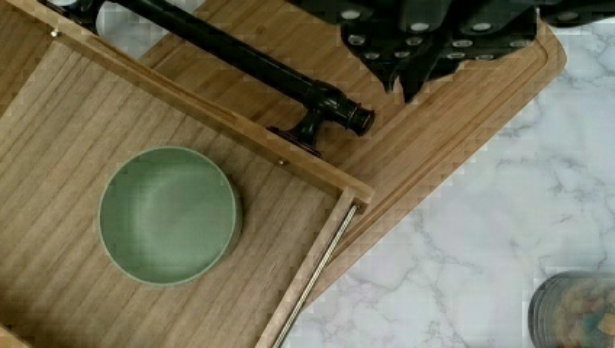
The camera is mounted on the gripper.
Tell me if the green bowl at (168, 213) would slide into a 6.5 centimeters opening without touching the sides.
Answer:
no
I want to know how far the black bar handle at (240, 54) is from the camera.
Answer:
I'd say 37.0 centimeters.
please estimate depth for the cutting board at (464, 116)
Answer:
It's 43.0 centimeters away.
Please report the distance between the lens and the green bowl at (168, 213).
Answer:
The camera is 41.5 centimeters from the green bowl at (168, 213).
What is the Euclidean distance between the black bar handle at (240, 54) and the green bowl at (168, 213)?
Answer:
Estimated: 16.1 centimeters.
